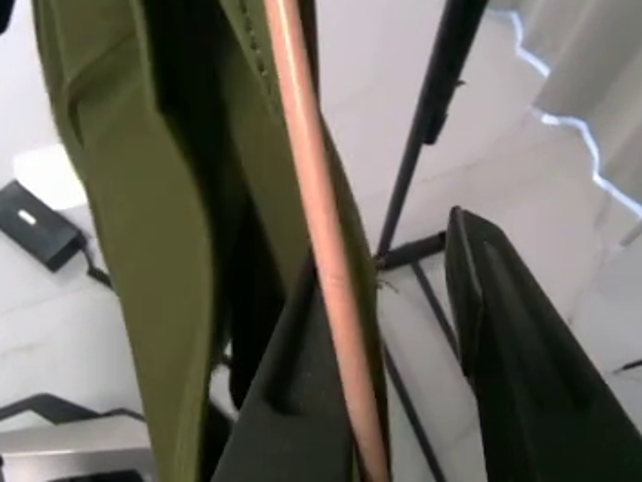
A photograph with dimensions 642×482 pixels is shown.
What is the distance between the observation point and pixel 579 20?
1359 millimetres

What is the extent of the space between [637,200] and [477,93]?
1.605 ft

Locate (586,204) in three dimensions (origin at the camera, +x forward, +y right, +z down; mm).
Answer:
(1407, 654, -91)

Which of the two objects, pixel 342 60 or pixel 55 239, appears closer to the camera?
pixel 55 239

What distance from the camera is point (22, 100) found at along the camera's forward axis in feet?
4.700

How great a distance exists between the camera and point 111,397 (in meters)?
1.141

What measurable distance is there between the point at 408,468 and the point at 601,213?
78.2 centimetres

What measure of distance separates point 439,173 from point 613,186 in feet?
1.457

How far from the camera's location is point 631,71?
51.29 inches

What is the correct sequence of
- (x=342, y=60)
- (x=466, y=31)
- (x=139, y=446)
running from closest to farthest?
(x=466, y=31) < (x=139, y=446) < (x=342, y=60)

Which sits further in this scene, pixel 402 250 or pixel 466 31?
pixel 402 250

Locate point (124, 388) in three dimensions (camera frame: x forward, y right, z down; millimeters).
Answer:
(1150, -379, 284)

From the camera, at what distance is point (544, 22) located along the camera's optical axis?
146.2 cm

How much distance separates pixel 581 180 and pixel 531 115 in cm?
22.1

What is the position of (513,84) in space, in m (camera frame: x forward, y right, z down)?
(1.567, 0.524, -0.427)

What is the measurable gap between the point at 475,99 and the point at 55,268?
1092 mm

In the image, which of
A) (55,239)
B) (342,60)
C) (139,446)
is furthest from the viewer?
(342,60)

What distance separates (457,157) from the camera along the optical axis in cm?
144.5

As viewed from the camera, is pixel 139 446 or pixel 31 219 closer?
pixel 139 446

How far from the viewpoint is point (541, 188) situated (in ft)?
4.661

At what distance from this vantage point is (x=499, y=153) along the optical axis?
4.786 ft

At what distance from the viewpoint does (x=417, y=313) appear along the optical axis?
49.19 inches

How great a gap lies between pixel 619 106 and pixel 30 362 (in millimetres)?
1418
